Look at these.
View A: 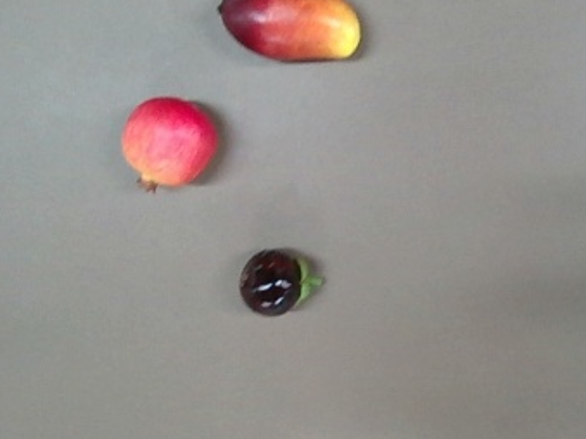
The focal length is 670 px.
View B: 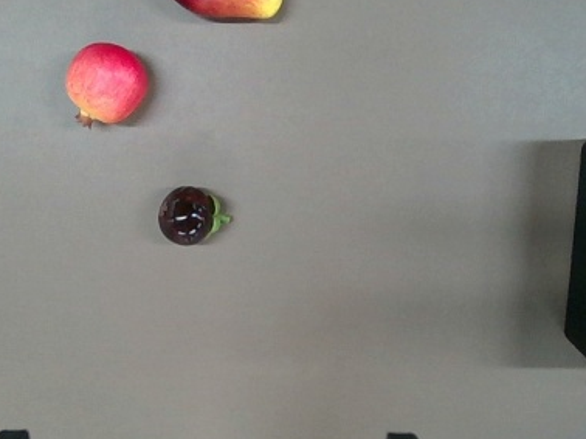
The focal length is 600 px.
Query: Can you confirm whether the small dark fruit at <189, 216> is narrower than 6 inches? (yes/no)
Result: yes
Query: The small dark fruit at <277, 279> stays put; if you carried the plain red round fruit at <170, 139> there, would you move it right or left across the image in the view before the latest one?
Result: right
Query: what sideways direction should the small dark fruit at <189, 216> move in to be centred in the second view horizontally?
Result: right
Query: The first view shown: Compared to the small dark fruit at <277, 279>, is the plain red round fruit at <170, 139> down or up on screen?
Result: up
